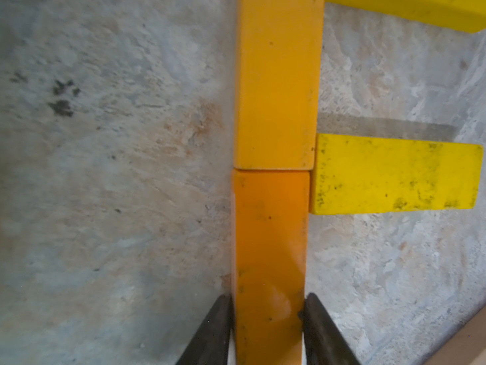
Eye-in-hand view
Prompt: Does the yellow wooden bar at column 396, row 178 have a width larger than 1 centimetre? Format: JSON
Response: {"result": true}

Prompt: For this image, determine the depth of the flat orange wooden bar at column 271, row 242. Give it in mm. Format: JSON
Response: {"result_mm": 79}

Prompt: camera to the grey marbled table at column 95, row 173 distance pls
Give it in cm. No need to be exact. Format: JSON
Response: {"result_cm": 8}

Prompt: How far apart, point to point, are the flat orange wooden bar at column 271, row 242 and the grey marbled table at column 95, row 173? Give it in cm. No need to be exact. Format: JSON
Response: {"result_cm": 6}

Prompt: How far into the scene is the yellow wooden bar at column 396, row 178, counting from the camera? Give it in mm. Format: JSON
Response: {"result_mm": 93}

